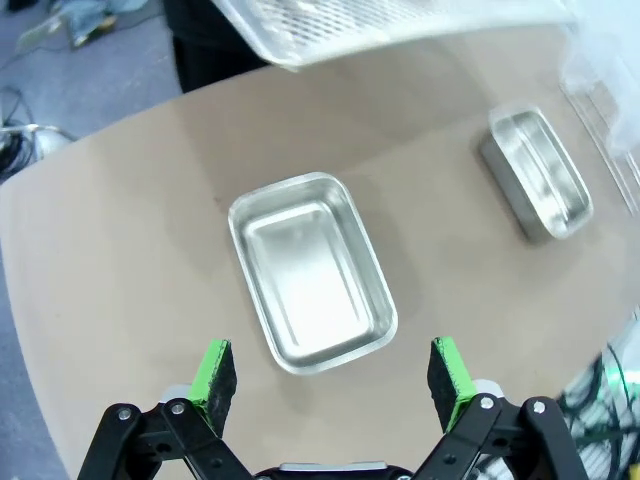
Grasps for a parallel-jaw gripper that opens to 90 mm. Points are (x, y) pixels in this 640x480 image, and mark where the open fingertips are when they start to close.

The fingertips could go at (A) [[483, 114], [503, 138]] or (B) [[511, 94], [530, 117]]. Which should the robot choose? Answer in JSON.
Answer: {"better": "A", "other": "finger_hits_object"}

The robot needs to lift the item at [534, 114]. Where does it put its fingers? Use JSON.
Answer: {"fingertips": [[564, 211], [577, 238]]}

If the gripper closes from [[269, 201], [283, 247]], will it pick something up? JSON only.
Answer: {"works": false, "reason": "misses"}

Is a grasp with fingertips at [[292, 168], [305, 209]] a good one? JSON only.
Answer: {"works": true}

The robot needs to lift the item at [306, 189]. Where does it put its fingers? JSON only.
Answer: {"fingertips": [[335, 244], [389, 270]]}

